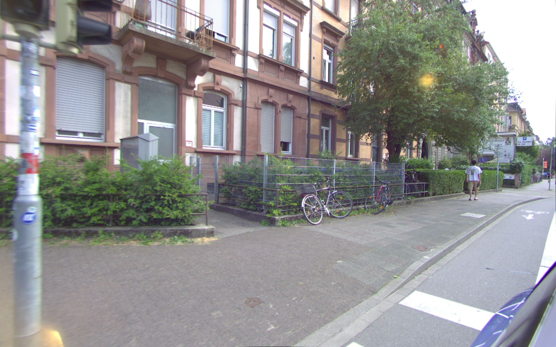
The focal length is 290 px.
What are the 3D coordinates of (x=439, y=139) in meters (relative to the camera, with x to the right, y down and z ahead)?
(7.21, -1.27, 12.53)

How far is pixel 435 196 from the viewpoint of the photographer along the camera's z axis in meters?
12.1

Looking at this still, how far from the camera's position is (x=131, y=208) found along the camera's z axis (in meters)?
5.09

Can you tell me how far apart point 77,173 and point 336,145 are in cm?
1256

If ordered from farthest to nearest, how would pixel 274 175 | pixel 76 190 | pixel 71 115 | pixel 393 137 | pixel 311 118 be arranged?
1. pixel 311 118
2. pixel 393 137
3. pixel 71 115
4. pixel 274 175
5. pixel 76 190

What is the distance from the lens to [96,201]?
4.99m

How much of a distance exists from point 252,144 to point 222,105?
181 centimetres

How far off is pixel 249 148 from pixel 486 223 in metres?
7.81

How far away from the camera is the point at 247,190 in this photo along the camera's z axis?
718 centimetres

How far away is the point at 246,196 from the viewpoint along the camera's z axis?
7.54 m

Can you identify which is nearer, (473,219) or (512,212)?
(473,219)

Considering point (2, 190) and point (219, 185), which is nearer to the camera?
point (2, 190)

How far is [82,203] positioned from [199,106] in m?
5.55

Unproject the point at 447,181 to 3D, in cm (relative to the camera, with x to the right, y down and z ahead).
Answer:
(780, 49, 1293)

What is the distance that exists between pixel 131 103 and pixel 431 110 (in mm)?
9514

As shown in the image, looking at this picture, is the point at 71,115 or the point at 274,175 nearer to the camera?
the point at 274,175

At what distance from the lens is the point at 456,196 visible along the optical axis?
1353cm

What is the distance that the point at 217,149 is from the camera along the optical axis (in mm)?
10257

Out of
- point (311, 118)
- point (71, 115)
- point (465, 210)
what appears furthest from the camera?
point (311, 118)

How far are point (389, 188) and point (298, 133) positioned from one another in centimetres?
530

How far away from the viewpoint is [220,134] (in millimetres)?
10832

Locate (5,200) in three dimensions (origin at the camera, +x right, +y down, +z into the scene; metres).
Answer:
(-4.56, 0.49, 4.88)

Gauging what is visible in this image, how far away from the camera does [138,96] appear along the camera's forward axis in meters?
8.59
